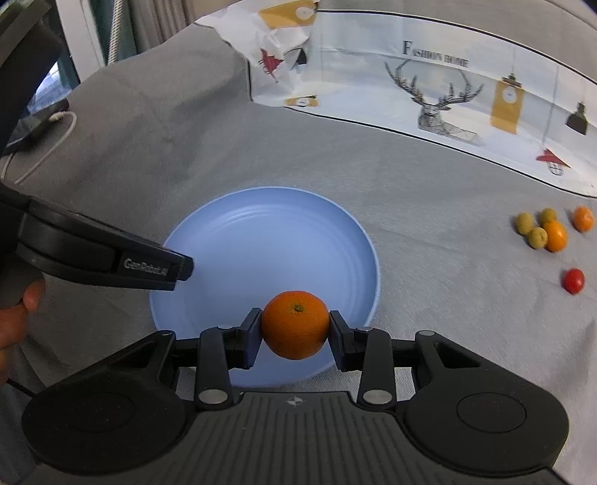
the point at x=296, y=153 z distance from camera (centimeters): 36
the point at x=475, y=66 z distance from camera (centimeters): 34
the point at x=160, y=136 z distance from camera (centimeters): 28
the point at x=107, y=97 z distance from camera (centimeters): 23
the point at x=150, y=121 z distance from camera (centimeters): 26
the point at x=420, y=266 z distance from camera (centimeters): 24
